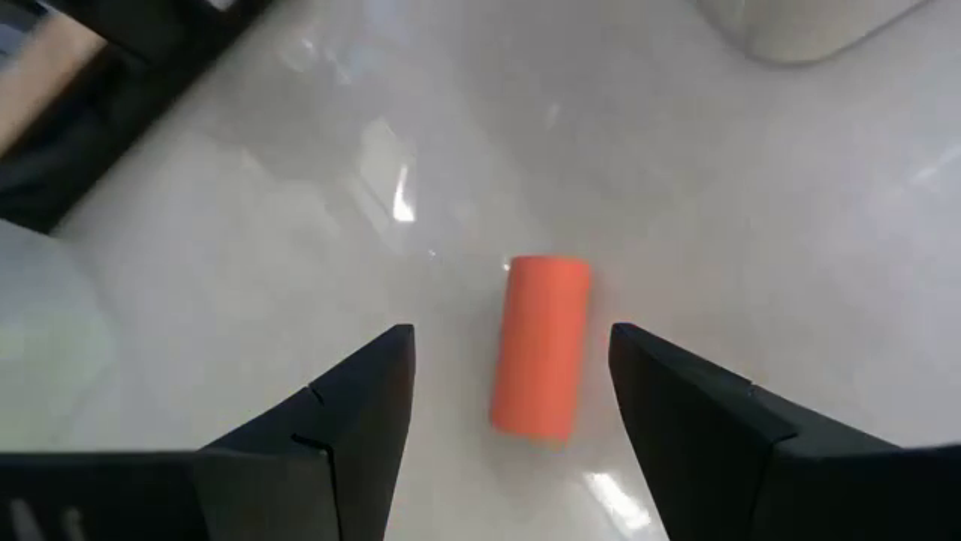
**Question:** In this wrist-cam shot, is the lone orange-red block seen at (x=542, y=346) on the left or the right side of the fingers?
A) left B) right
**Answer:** B

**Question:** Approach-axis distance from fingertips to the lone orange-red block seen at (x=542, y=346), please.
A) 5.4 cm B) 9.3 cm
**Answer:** A

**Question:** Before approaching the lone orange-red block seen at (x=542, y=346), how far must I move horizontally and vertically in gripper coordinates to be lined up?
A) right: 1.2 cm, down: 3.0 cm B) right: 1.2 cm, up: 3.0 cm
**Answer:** A

